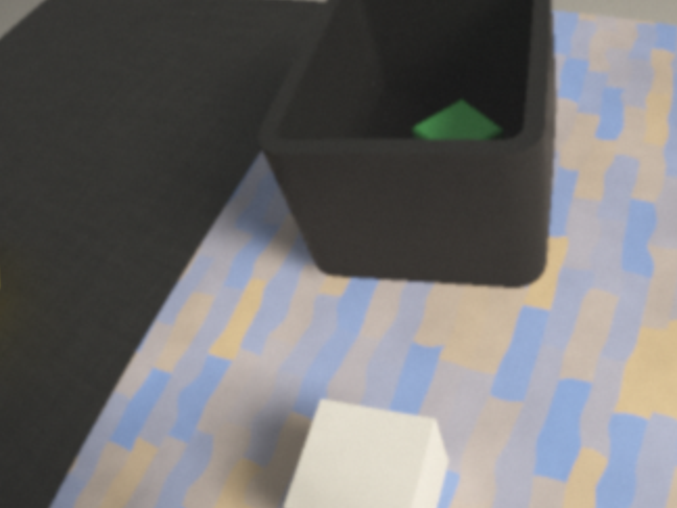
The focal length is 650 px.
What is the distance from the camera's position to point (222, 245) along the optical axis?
353 mm

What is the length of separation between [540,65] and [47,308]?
0.979ft

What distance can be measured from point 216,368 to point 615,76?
28.4cm

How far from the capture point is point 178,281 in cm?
34.6

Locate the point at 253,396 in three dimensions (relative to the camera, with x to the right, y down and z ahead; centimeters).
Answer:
(-3.8, 6.4, 28.9)

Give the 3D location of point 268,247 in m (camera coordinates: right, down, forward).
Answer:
(-0.037, -0.003, 0.343)

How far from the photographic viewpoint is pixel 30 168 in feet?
1.520

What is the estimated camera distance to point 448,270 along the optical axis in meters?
0.291

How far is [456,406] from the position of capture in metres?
0.261

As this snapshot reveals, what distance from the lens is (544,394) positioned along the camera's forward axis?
0.832ft

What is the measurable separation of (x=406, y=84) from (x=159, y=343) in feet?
0.685

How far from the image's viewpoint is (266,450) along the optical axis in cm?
27.0

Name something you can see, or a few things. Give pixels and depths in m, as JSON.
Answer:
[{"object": "bin", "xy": [398, 80], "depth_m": 0.386}, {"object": "block", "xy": [368, 479], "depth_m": 0.207}]

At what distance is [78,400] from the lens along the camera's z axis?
313mm
